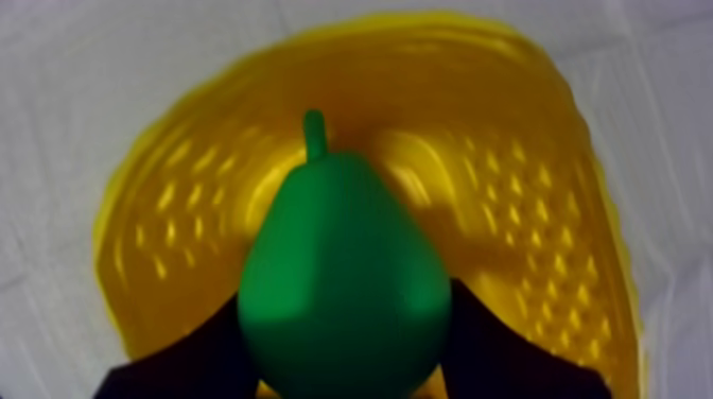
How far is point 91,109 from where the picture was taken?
0.716ft

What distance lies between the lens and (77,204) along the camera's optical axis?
21.6cm

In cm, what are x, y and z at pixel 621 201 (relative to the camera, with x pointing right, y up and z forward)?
(16.4, 0.0, 23.1)

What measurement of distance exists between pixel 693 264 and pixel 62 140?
45.6 cm

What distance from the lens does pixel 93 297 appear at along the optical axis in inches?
8.47

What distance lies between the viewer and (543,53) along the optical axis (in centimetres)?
23.0

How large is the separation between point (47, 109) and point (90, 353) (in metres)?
0.17

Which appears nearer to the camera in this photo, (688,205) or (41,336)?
(41,336)

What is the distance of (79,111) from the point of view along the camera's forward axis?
0.22 meters

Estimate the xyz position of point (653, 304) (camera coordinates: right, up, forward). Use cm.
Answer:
(20.0, -7.2, 23.2)

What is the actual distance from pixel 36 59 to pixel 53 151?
0.08m

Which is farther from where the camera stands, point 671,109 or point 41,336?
point 671,109

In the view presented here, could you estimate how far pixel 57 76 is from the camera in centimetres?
21.7

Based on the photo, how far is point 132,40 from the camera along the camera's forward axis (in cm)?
22.0

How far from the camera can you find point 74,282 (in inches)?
8.44

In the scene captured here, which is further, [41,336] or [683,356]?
[683,356]

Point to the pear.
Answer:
(340, 288)

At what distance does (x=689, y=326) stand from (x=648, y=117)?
163 mm
